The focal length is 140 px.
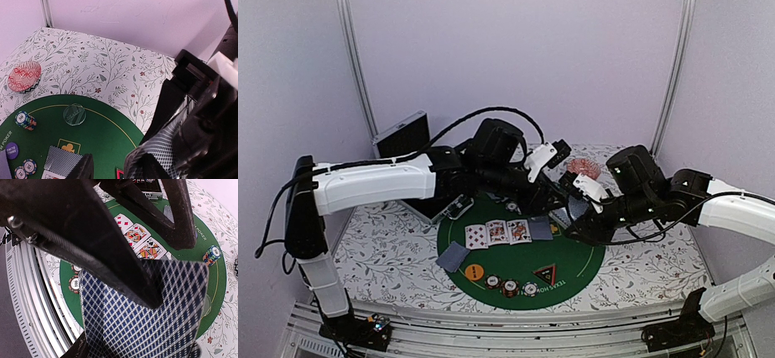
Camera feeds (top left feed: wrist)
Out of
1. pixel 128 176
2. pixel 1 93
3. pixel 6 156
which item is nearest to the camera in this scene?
pixel 128 176

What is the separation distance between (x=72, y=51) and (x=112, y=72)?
0.18m

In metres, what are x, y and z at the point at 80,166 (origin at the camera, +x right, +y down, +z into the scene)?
(-0.023, 0.047, 0.072)

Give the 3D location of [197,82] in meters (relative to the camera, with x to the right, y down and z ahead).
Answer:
(0.064, -0.006, 0.100)

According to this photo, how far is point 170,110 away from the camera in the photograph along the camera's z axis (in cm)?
10.8

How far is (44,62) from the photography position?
0.45m

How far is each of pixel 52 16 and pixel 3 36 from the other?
0.971 feet

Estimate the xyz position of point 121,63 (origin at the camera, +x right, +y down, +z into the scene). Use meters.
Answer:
(0.010, -0.094, 0.478)

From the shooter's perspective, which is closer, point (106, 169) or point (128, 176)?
point (128, 176)

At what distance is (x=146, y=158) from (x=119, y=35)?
0.59 metres

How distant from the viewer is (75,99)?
1.222 ft

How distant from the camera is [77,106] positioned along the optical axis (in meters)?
0.35

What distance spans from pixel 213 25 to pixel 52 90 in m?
0.63

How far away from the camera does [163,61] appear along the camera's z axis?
20.14 inches

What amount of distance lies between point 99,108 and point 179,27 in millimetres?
439

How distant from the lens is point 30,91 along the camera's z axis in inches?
14.51

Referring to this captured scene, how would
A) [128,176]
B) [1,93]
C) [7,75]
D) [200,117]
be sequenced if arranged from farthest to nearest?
1. [7,75]
2. [1,93]
3. [128,176]
4. [200,117]

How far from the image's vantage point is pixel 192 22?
443mm

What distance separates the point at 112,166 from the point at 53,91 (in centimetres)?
26.9

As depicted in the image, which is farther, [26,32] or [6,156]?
[26,32]

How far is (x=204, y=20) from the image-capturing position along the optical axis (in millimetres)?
415

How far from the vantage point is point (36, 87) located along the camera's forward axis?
1.254 feet
